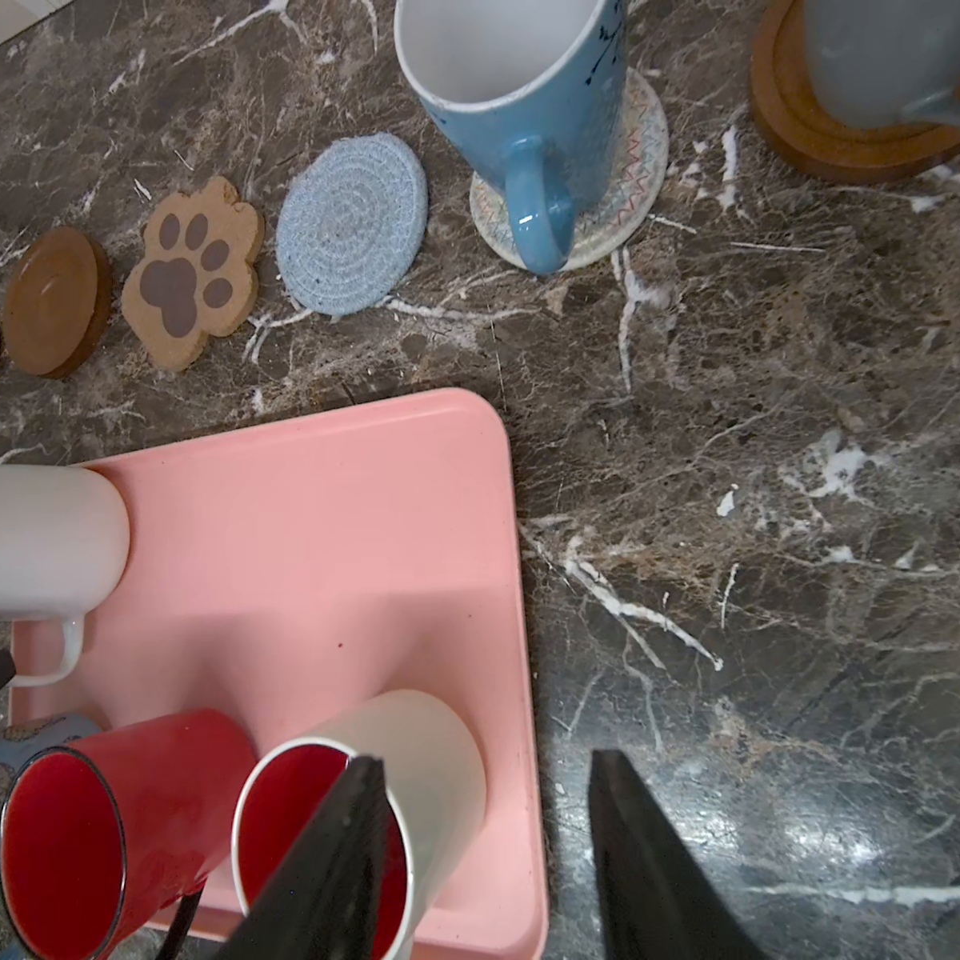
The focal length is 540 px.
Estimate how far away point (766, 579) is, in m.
0.236
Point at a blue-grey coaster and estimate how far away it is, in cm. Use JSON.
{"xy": [353, 211], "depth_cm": 32.6}
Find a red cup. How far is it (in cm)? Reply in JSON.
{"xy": [123, 805], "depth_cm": 23.9}
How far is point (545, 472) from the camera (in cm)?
27.5
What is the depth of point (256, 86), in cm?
37.4
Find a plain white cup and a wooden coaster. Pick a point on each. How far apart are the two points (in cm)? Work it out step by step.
Plain white cup: at (11, 538), depth ≈ 29.8 cm
Wooden coaster: at (59, 288), depth ≈ 41.3 cm
Gap across the image ≈ 18.0 cm
Depth gap = 41.3 − 29.8 = 11.5 cm
Distance = √(gap across the image² + depth gap²) = √(18.0² + 11.5²) = 21.4 cm
